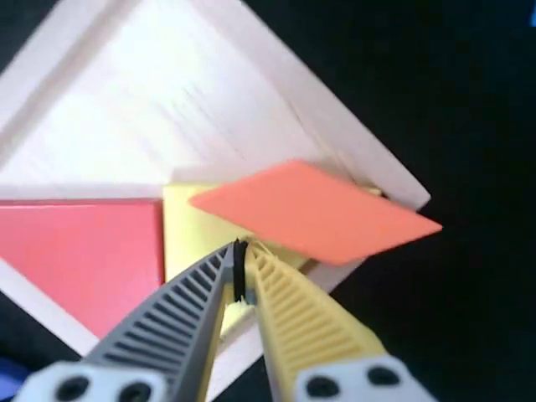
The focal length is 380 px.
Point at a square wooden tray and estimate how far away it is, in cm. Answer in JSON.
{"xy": [335, 126], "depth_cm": 12.0}
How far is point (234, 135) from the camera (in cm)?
12.3
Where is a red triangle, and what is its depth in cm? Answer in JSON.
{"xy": [76, 260], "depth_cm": 12.7}
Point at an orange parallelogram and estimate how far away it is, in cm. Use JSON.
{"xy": [314, 213], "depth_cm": 12.4}
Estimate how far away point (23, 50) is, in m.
0.119
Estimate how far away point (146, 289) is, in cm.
12.7
